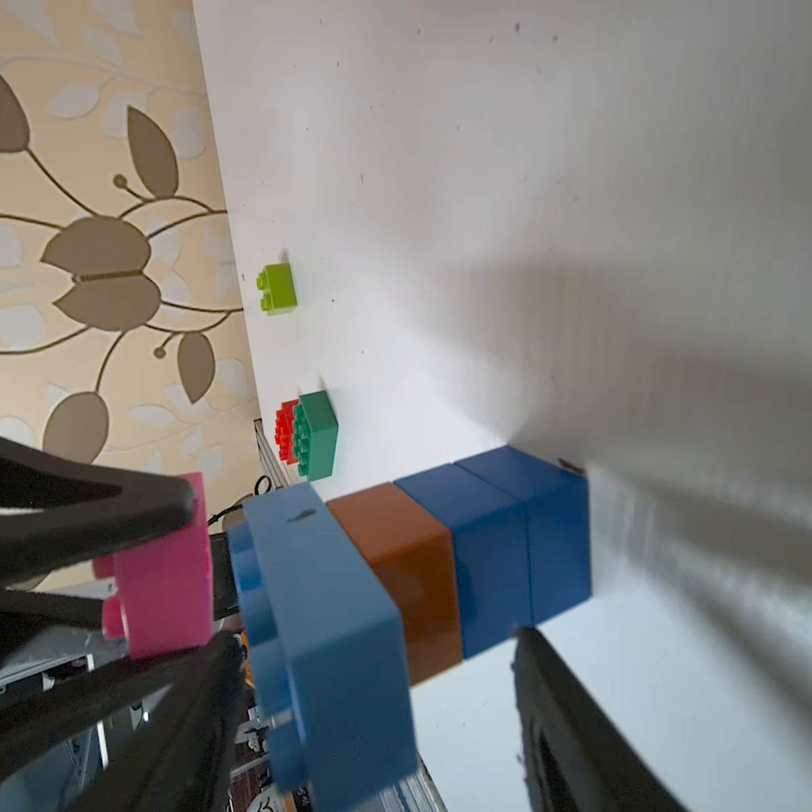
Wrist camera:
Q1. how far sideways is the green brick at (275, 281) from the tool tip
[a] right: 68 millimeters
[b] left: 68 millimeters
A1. [b]

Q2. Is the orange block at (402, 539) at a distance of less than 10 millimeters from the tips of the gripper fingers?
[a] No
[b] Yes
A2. [a]

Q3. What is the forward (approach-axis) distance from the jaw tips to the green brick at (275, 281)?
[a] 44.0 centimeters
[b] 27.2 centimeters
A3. [b]

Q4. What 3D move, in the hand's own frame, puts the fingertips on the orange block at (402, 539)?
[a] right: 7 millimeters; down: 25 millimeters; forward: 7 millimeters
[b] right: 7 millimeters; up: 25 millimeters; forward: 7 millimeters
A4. [b]

